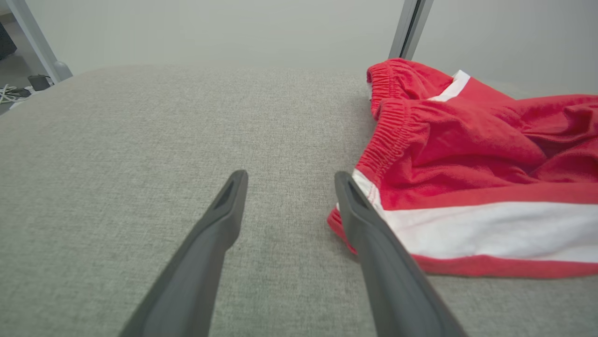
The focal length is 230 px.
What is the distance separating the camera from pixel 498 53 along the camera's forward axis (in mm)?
593

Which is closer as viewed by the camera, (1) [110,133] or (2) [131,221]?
(2) [131,221]

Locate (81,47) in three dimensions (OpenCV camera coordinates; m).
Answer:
(-0.621, -0.316, 0.618)

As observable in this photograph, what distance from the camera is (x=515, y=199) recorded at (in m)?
0.128

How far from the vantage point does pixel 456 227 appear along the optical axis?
0.398 feet

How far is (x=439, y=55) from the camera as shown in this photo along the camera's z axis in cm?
61.3

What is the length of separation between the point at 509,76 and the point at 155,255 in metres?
0.889

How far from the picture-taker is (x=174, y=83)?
286 mm

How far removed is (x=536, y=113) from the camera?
0.183m

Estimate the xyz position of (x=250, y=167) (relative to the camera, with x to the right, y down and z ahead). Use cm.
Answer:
(-3.7, 0.7, 17.2)

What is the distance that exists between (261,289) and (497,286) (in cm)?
12.5

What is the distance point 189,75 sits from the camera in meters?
0.307

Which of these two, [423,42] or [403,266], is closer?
[403,266]

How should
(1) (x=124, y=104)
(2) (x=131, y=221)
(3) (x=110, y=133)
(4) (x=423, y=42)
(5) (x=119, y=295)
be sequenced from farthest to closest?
(4) (x=423, y=42) > (1) (x=124, y=104) > (3) (x=110, y=133) > (2) (x=131, y=221) > (5) (x=119, y=295)

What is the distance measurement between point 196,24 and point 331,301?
2.239 feet

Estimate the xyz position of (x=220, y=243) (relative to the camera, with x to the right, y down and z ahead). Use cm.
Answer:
(-2.6, 2.7, 7.4)

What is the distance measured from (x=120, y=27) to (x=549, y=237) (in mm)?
859

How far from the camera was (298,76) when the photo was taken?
0.303 meters

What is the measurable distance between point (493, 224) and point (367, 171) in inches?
2.86

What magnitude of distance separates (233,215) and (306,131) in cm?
13.7

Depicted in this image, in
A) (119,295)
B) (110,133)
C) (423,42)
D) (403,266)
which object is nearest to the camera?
(403,266)

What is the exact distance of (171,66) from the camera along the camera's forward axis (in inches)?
13.32

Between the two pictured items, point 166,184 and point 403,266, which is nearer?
point 403,266
